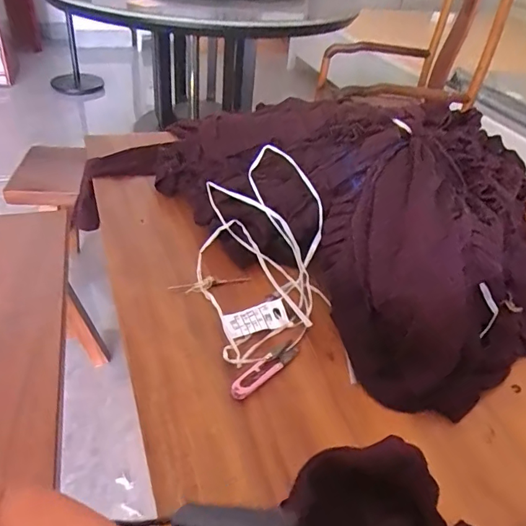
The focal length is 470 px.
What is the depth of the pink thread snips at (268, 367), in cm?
49.1
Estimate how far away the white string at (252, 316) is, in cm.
55.2
